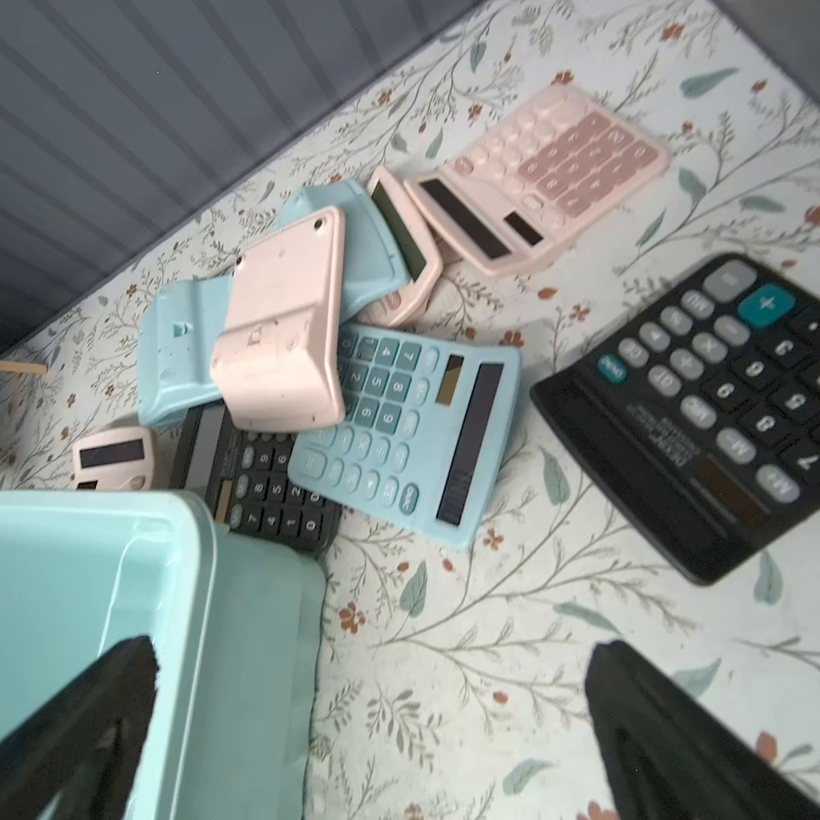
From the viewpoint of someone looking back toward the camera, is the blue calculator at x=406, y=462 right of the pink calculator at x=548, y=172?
Yes.

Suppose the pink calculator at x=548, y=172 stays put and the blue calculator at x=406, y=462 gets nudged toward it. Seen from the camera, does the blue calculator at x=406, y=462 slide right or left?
Right.

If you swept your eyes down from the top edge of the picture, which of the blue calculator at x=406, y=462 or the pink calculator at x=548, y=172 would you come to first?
The pink calculator.

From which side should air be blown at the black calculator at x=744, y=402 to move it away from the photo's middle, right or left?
Left.

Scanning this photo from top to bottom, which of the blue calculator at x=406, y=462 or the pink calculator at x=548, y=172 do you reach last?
The blue calculator.

